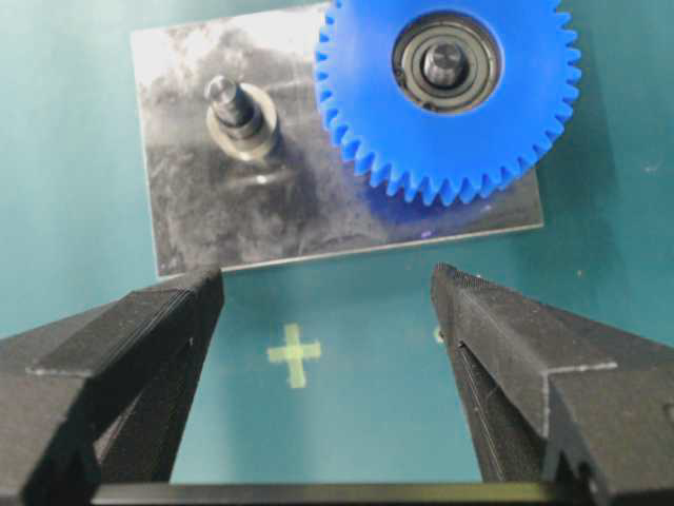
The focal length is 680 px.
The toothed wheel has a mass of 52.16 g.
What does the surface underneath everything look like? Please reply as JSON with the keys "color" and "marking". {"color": "teal green", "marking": "pale yellowish plus sign"}
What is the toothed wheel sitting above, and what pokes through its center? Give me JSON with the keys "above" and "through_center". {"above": "shiny metal plate", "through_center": "metal shaft"}
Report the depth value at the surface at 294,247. About 26.0 centimeters
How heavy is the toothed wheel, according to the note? 52.16 g
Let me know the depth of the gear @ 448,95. About 21.3 centimeters
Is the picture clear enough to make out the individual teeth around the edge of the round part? Yes, the teeth along its edge can be made out clearly.
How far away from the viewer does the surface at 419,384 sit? About 27.8 centimeters
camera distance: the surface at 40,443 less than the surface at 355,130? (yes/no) Yes
